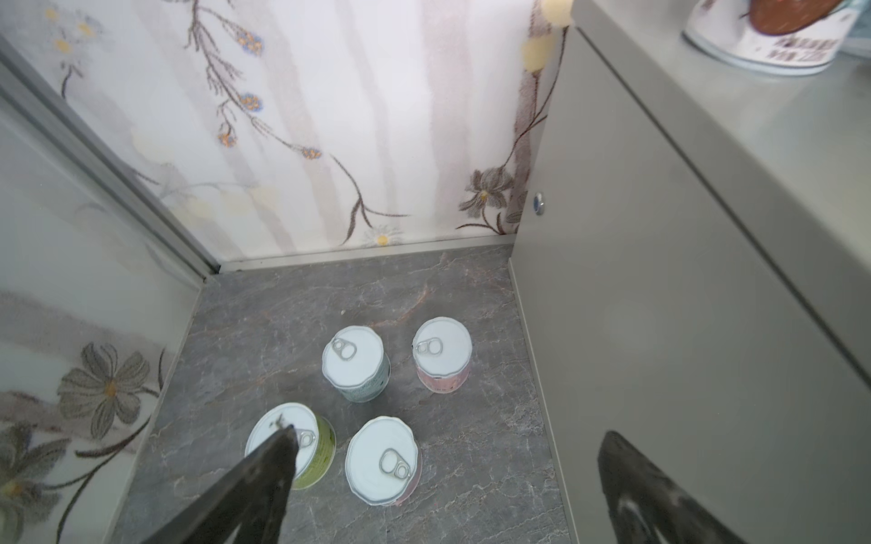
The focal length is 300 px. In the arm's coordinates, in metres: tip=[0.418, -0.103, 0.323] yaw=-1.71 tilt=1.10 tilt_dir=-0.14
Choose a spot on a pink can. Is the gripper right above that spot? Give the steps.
Pink can: pixel (442, 341)
Spot straight below the gripper: (440, 492)
Error right in the picture ≈ 0.004 m
Error up in the picture ≈ 0.146 m
Picture right, in the arm's axes = (cos(yaw), sin(yaw)) = (cos(-1.71), sin(-1.71)) = (-0.139, -0.990)
Picture up, in the arm's axes = (-sin(yaw), cos(yaw)) = (0.990, -0.139)
Move = error right × picture right + error up × picture up = 0.004 × (-0.139, -0.990) + 0.146 × (0.990, -0.139) = (0.144, -0.024) m
New position = tip + move = (0.418, -0.103) + (0.144, -0.024) = (0.562, -0.127) m
Length of the move = √(0.144² + (-0.024)²) = 0.146 m
Lined up (within 0.02 m)? 0.146 ≥ 0.02, so no
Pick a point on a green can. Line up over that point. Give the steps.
Green can: pixel (315, 435)
Spot straight below the gripper: (440, 492)
Error right in the picture ≈ -0.134 m
Error up in the picture ≈ 0.046 m
Picture right, in the arm's axes = (cos(yaw), sin(yaw)) = (cos(-1.71), sin(-1.71)) = (-0.139, -0.990)
Picture up, in the arm's axes = (-sin(yaw), cos(yaw)) = (0.990, -0.139)
Move = error right × picture right + error up × picture up = -0.134 × (-0.139, -0.990) + 0.046 × (0.990, -0.139) = (0.064, 0.126) m
New position = tip + move = (0.418, -0.103) + (0.064, 0.126) = (0.482, 0.023) m
Length of the move = √(0.064² + 0.126²) = 0.141 m
Lined up before moving (within 0.02 m)? 0.141 ≥ 0.02, so no
